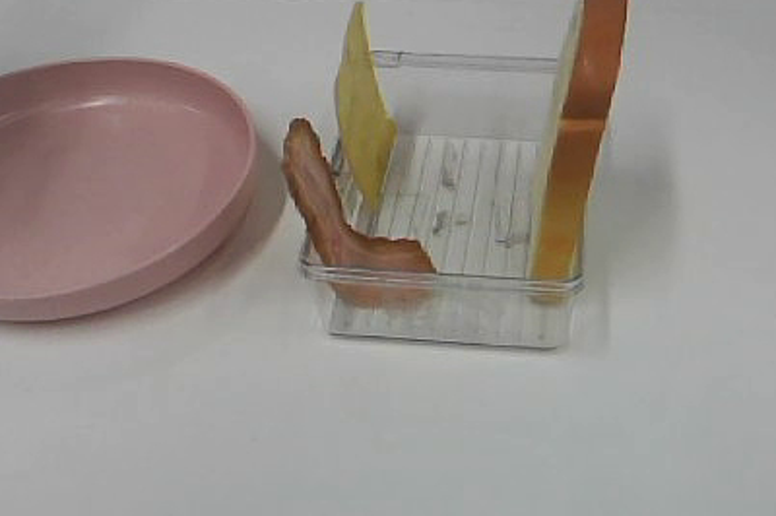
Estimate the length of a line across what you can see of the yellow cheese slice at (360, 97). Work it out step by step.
Real span ≈ 9.0 cm
Opposite edges: (347, 28), (380, 195)
Span in the image = √((380 − 347)² + (195 − 28)²) = 170 px
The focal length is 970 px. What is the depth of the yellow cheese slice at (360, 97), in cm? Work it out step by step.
Depth = focal length × real span ÷ span in the image = 970 × 9.0 ÷ 170 = 51.4 cm
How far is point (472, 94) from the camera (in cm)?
56.9
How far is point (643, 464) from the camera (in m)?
0.43
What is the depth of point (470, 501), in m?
0.42
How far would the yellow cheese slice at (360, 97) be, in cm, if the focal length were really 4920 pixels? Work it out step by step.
Depth = focal length × real span ÷ span in the image = 4920 × 9.0 ÷ 170 = 260.5 cm
